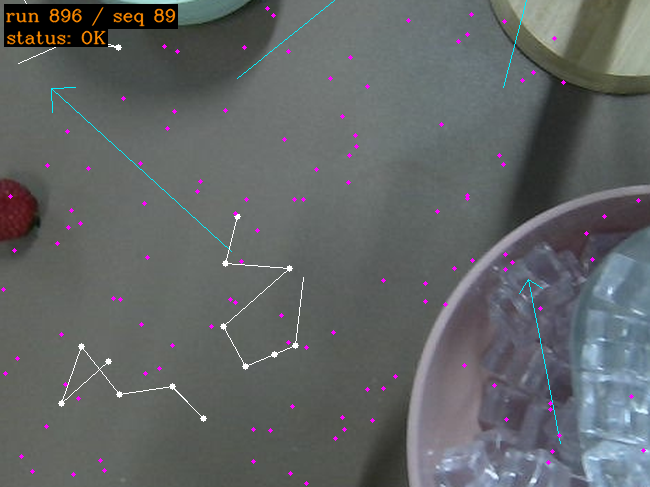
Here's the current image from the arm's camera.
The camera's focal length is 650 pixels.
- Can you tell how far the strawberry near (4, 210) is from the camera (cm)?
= 33.2
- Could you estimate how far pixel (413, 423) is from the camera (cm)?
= 23.0
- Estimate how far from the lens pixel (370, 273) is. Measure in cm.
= 34.1
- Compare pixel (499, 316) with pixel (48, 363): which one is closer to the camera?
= pixel (499, 316)
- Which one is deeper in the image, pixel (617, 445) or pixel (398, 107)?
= pixel (398, 107)
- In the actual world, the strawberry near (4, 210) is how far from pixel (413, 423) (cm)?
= 23.1
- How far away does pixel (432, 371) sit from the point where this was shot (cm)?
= 24.5
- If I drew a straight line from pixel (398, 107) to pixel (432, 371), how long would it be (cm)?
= 17.0
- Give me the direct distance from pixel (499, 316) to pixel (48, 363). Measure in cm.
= 22.9
